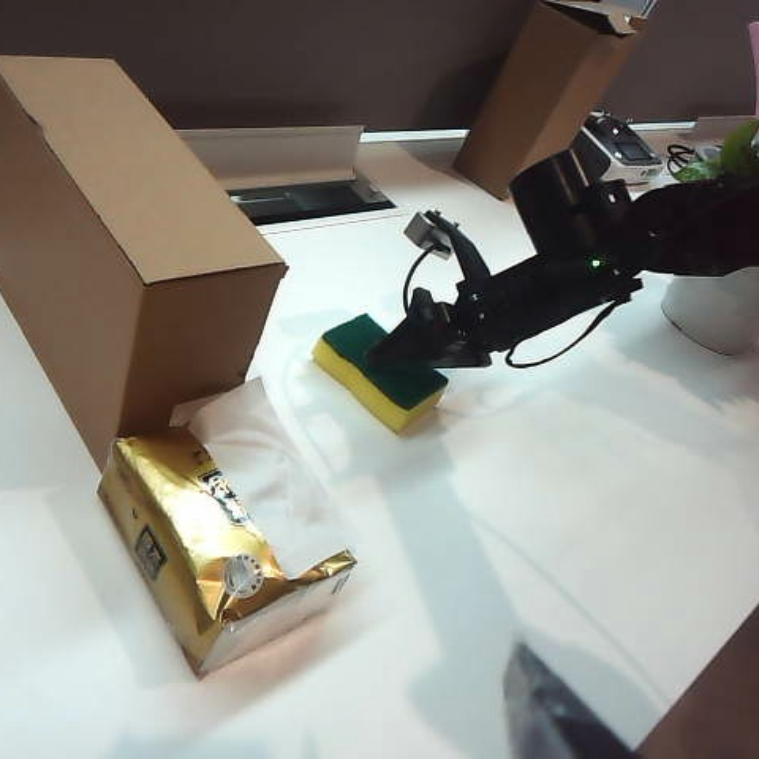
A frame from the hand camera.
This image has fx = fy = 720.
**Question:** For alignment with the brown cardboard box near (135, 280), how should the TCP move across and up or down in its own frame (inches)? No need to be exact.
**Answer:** To line the gripper up with the brown cardboard box near (135, 280) in its own frame, it should move 3 inches to the left and 2 inches down.

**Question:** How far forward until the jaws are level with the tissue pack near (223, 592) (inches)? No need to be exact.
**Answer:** The approach-axis offset between the TCP and the tissue pack near (223, 592) is 8 inches.

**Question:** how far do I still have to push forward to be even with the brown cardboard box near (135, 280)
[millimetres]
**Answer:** Moving straight along its axis, the tool tip reaches the level of the brown cardboard box near (135, 280) after 280 millimetres.

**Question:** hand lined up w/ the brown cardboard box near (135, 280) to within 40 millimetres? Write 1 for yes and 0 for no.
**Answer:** 0

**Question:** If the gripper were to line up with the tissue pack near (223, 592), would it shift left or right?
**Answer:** In this image, the tissue pack near (223, 592) sits on the gripper's left.

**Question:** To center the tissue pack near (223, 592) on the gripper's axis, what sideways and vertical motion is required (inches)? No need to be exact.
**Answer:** To line the gripper up with the tissue pack near (223, 592) in its own frame, it should move 1 inch to the left and 8 inches down.

